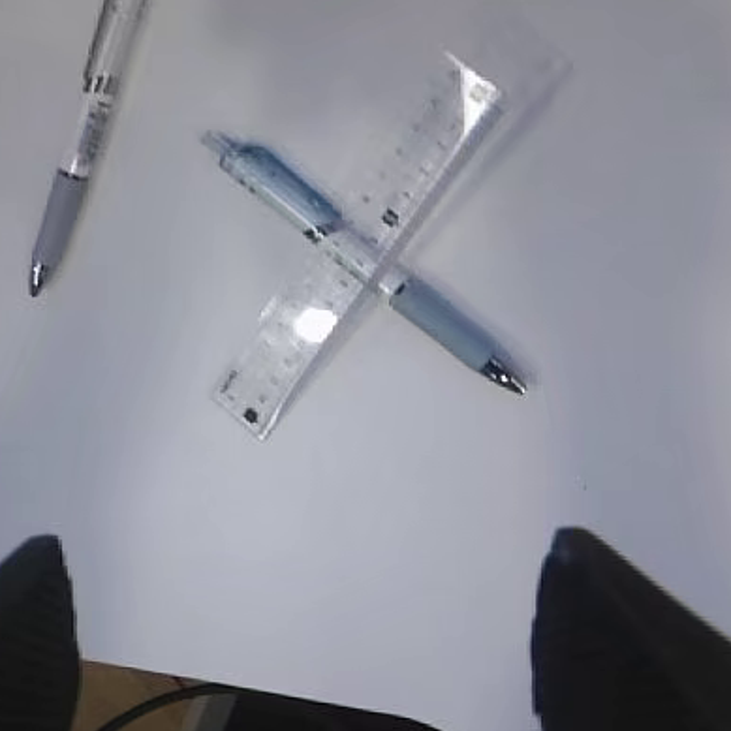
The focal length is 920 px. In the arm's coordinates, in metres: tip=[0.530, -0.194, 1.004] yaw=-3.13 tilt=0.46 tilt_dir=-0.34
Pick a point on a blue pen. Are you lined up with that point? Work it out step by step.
Blue pen: at (250, 164)
Going straight down, the gripper lands at: (552, 283)
Gap right in the picture ≈ -0.109 m
Gap up in the picture ≈ 0.036 m
Picture right, in the arm's axes = (cos(yaw), sin(yaw)) = (cos(-3.13), sin(-3.13)) = (-1.000, -0.012)
Picture up, in the arm's axes = (-sin(yaw), cos(yaw)) = (0.012, -1.000)
Move = gap right × picture right + gap up × picture up = -0.109 × (-1.000, -0.012) + 0.036 × (0.012, -1.000) = (0.109, -0.035) m
New position = tip + move = (0.530, -0.194) + (0.109, -0.035) = (0.639, -0.229) m
Distance to move = √(0.109² + (-0.035)²) = 0.114 m
Lined up (within 0.02 m)? 0.114 ≥ 0.02, so no
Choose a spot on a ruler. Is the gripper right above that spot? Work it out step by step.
Ruler: at (466, 104)
Going straight down, the gripper lands at: (552, 283)
Gap right in the picture ≈ -0.028 m
Gap up in the picture ≈ 0.056 m
Picture right, in the arm's axes = (cos(yaw), sin(yaw)) = (cos(-3.13), sin(-3.13)) = (-1.000, -0.012)
Picture up, in the arm's axes = (-sin(yaw), cos(yaw)) = (0.012, -1.000)
Move = gap right × picture right + gap up × picture up = -0.028 × (-1.000, -0.012) + 0.056 × (0.012, -1.000) = (0.029, -0.056) m
New position = tip + move = (0.530, -0.194) + (0.029, -0.056) = (0.559, -0.250) m
Distance to move = √(0.029² + (-0.056)²) = 0.063 m
Lined up (within 0.02 m)? 0.063 ≥ 0.02, so no
